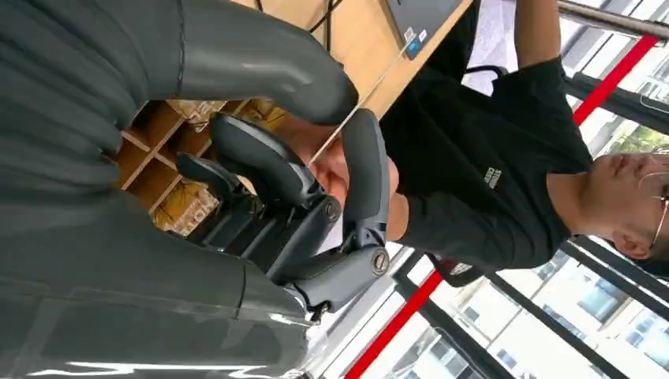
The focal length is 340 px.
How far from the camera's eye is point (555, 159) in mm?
576

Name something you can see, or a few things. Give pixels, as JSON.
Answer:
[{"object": "card", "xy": [359, 103]}]

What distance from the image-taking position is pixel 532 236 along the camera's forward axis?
1.781 feet
